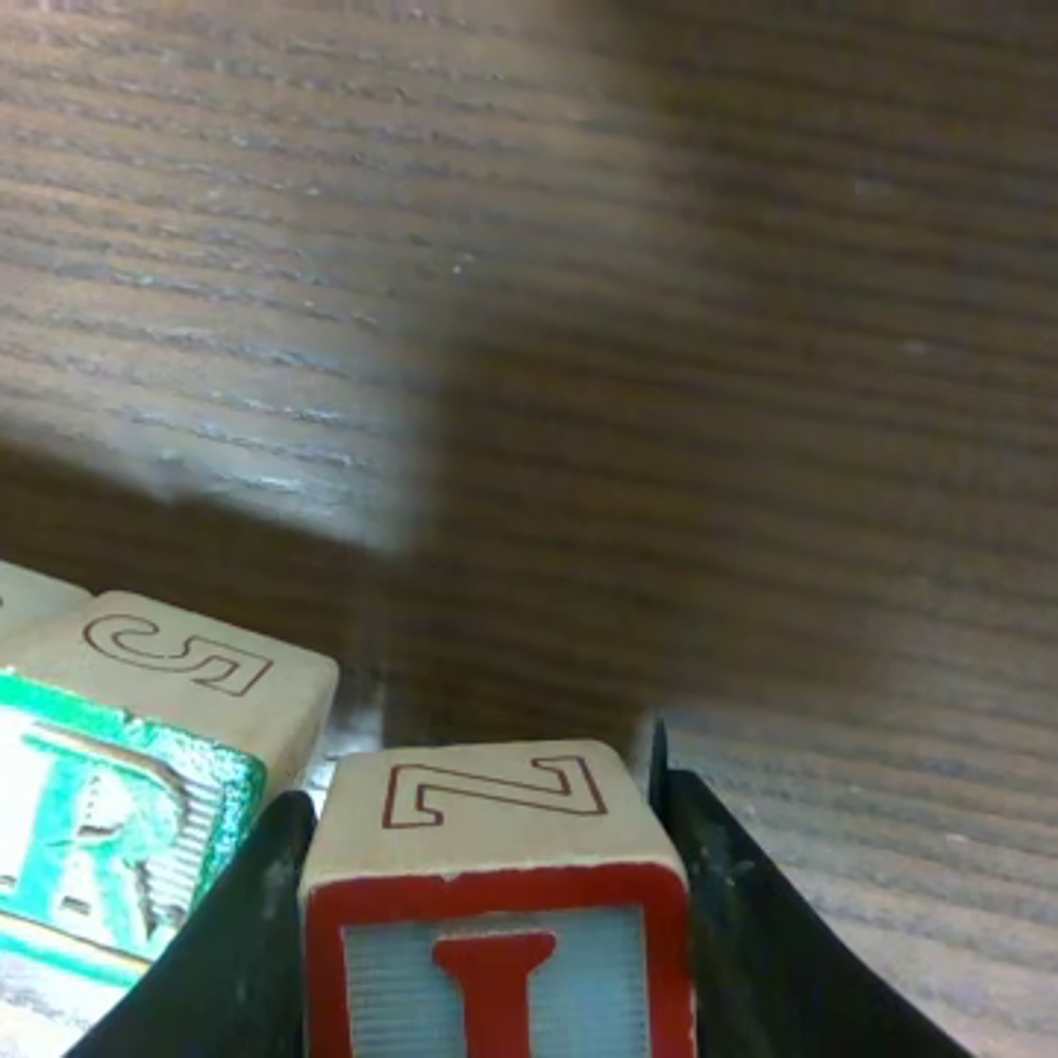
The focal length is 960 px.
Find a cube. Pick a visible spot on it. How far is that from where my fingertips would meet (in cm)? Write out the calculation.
Where the fingertips would meet: pixel (465, 875), depth ≈ 9.5 cm
Cube: pixel (492, 880), depth ≈ 7.2 cm
Ahead = object depth - fingertip depth = 7.2 - 9.5 = -2.3 cm
Right of the fingertips ≈ 0.2 cm
Down from the fingertips ≈ -0.8 cm
Straight-line distance = √(ahead² + right² + down²) = √((-2.3)² + 0.2² + (-0.8)²) = 2.4 cm
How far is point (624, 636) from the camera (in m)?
0.11
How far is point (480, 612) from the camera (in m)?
0.11
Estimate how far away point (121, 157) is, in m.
0.11
